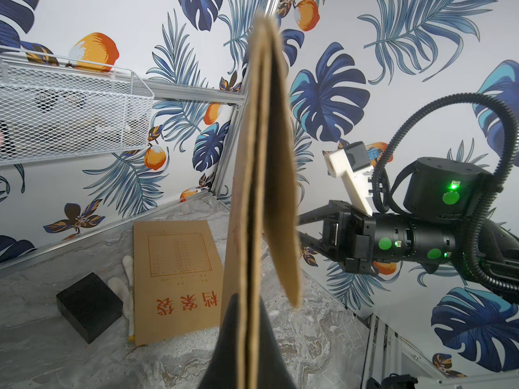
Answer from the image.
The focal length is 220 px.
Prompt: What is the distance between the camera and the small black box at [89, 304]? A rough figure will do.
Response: Estimated at 43 cm.

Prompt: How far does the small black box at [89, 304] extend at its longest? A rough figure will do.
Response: Somewhere around 11 cm.

